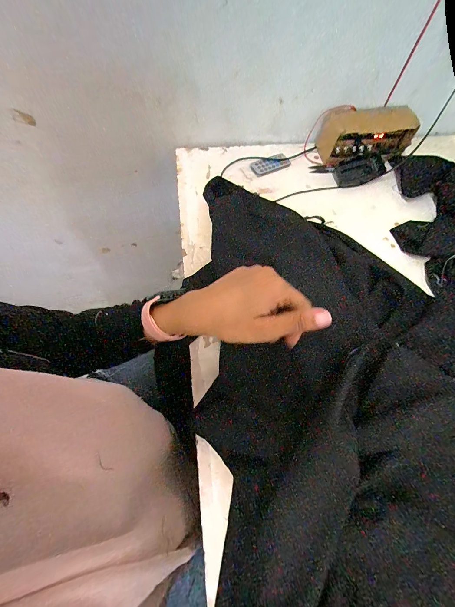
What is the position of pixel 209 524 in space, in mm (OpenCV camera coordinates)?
(-21, 254, 303)

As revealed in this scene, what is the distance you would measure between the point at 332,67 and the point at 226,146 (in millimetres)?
235

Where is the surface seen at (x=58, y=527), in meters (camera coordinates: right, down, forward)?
(-0.094, 0.125, 0.146)

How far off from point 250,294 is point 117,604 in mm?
228

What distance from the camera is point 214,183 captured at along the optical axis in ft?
1.511

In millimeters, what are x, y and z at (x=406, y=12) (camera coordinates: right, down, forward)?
(288, -469, 425)

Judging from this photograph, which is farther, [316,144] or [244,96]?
[316,144]

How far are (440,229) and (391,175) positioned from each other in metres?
0.158

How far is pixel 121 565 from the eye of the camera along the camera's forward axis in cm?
17.0

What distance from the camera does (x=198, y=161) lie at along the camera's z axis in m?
0.554

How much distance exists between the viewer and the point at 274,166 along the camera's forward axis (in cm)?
54.6

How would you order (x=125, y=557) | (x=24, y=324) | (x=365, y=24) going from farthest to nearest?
(x=365, y=24), (x=24, y=324), (x=125, y=557)

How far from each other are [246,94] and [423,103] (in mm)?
379

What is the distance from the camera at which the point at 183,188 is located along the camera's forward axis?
0.528 m

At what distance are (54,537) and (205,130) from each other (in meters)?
0.604

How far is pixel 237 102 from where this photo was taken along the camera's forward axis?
475 millimetres

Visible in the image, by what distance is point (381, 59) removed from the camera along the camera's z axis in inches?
18.97

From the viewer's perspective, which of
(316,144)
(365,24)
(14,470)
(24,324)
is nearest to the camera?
(14,470)

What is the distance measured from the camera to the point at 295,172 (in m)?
0.539

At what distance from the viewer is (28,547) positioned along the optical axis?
0.440 ft

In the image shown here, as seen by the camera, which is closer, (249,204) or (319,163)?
(249,204)

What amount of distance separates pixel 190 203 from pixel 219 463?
0.443m

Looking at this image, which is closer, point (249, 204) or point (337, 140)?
point (249, 204)
